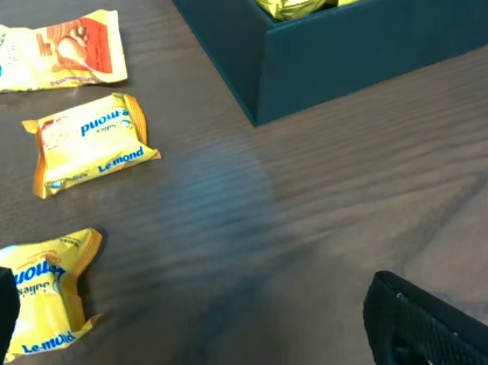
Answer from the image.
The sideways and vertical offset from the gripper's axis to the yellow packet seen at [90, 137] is 6.1 centimeters left and 2.2 centimeters down.
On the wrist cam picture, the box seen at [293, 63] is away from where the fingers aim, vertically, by 2.3 centimeters up.
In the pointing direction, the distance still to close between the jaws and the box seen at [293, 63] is 15.5 centimeters.
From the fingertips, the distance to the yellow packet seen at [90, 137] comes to 16.2 centimeters.
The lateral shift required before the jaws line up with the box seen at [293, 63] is 6.3 centimeters right.
